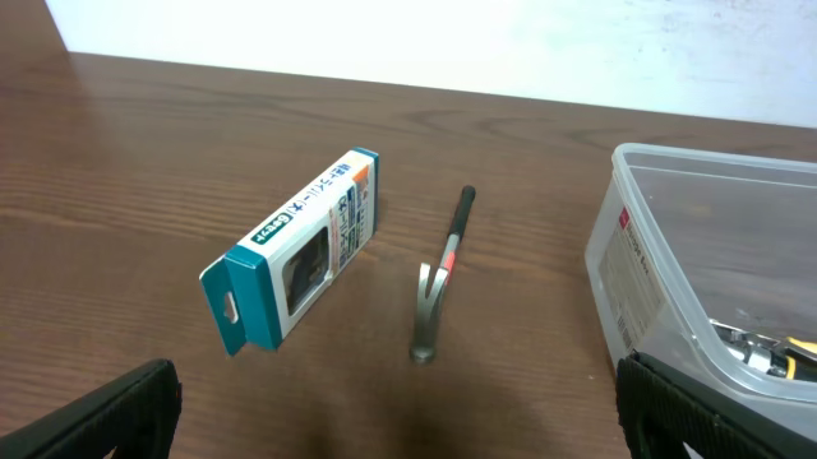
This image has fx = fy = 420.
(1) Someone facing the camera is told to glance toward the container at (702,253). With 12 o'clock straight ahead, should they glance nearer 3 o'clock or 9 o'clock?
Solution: 9 o'clock
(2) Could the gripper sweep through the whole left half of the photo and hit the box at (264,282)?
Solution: yes
